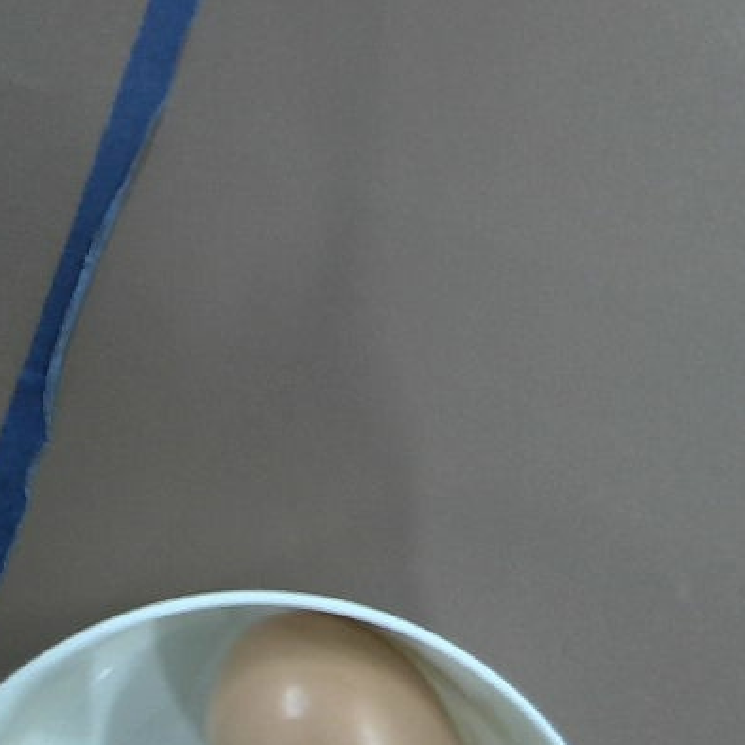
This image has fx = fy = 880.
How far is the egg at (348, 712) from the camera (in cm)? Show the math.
Real size ≈ 4.2 cm
Edge pixels: (208, 712), (447, 712)
Apparent size = 447 - 208 = 239 px
Depth = focal length × real size / apparent size = 880 × 4.2 / 239 = 15.5 cm
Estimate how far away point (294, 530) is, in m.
0.18
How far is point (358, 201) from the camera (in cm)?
18.4
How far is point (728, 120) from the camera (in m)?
0.18
